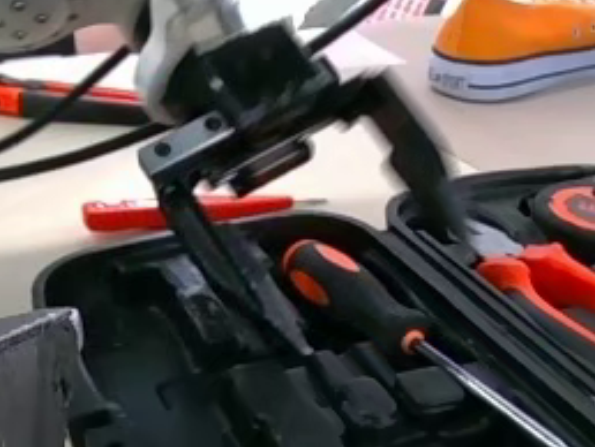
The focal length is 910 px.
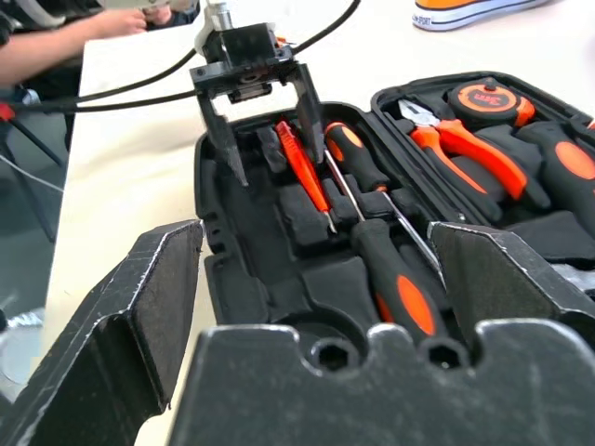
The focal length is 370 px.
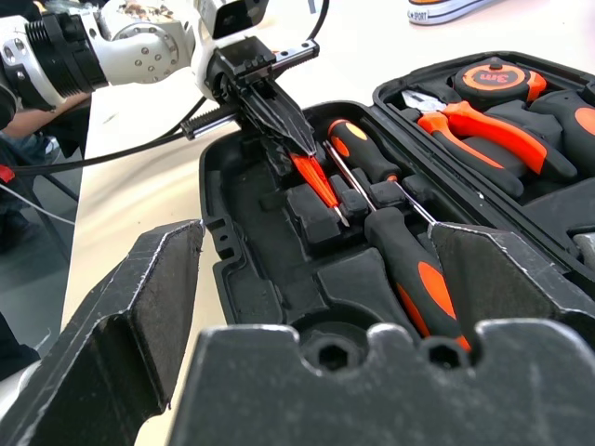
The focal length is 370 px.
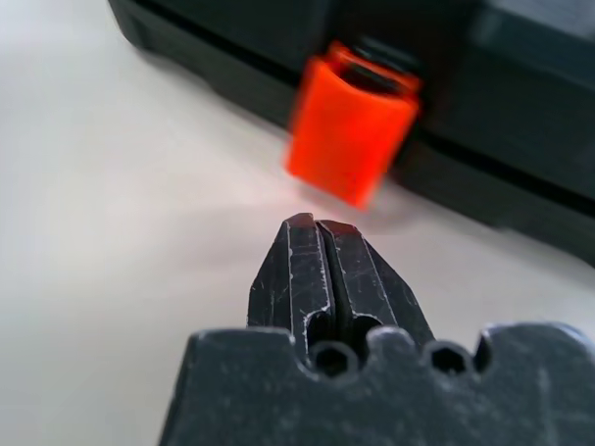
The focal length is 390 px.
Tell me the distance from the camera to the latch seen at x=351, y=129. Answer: It's roughly 0.096 m from the lens.
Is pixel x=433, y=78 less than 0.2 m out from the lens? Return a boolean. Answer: true
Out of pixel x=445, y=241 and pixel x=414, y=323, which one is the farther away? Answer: Farther: pixel x=445, y=241
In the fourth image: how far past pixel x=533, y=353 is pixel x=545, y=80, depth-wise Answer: 0.033 m farther.
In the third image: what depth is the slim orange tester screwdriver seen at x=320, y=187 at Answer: It's 0.237 m away.
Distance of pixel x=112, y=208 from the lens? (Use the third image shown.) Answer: Approximately 0.317 m.
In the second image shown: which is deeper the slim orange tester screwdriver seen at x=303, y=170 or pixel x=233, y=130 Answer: Pixel x=233, y=130, I'd say.
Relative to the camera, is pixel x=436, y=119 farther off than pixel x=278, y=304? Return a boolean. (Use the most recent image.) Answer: true
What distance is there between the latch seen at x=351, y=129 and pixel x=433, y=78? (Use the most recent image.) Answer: About 0.024 m, straight-line.
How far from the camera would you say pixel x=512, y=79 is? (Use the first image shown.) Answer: Close to 0.640 m.
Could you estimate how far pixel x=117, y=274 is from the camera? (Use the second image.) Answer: I'd say 0.066 m.
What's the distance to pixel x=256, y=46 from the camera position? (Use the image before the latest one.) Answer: Close to 0.267 m.
